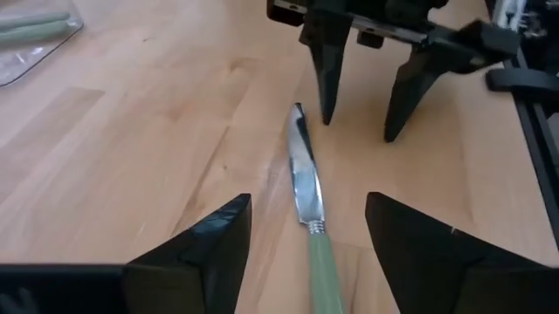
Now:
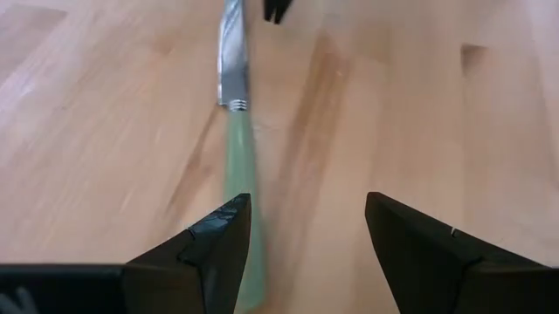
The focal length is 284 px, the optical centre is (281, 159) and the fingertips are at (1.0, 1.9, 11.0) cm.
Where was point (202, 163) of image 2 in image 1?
[198, 202]
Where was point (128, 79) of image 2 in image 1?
[146, 140]
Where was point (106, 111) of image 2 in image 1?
[128, 163]
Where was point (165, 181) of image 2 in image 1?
[169, 217]
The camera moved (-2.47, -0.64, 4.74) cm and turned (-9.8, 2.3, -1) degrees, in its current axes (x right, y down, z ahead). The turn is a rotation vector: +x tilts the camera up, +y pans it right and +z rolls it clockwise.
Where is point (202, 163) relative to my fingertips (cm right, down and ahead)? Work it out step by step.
Same point in image 1: (198, 202)
Lens distortion: small
Without the rotation = (198, 202) rotated by (9.8, -2.3, 1) degrees = (186, 152)
Shift in x = 186 - 202 = -16 px
Pixels from centre = 186 - 281 = -95 px
Depth = (focal length * move right - pixels from centre * move ahead) / shift = (284 * (-2.47) - (-95) * 4.74) / (-16) = (-701.48 - (-450.3)) / (-16) = -251.18 / (-16) = 15.7 cm
Right of the camera = (x - centre x) * depth / focal length = (202 - 281) * 15.7 / 284 = -4.4 cm
Down from the camera = (y - centre y) * depth / focal length = (163 - 159) * 15.7 / 284 = 0.2 cm
Offset = (right, down, depth) - fingertips = (-4.4, 0.2, 15.7) - (1.0, 1.9, 11.0) = (-5.4, -1.7, 4.7) cm
Between the fingers? no
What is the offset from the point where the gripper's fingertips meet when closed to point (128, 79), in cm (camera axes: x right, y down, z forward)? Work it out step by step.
Same point in image 1: (146, 140)
Lens distortion: small
Without the rotation = (146, 140) rotated by (9.8, -2.3, 1) degrees = (129, 87)
Shift in y = 87 - 79 = 8 px, too small to triangulate
Depth ≈ 17.8 cm
Right of the camera = (x - centre x) * depth / focal length = (128 - 281) * 17.8 / 284 = -9.6 cm
Down from the camera = (y - centre y) * depth / focal length = (79 - 159) * 17.8 / 284 = -5.0 cm
Offset = (right, down, depth) - fingertips = (-9.6, -5.0, 17.8) - (1.0, 1.9, 11.0) = (-10.6, -6.9, 6.8) cm
Between the fingers? no
